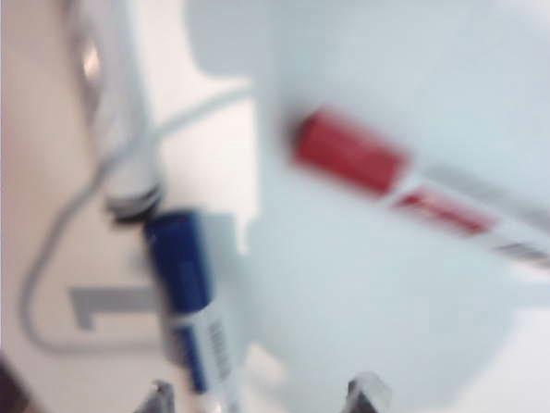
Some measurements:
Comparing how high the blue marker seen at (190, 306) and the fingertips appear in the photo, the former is higher.
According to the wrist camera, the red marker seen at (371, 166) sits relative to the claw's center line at 0.031 m up.
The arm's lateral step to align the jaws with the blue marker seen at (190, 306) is 0.030 m to the left.
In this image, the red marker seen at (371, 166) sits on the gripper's right.
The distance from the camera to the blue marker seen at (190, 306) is 0.145 m.
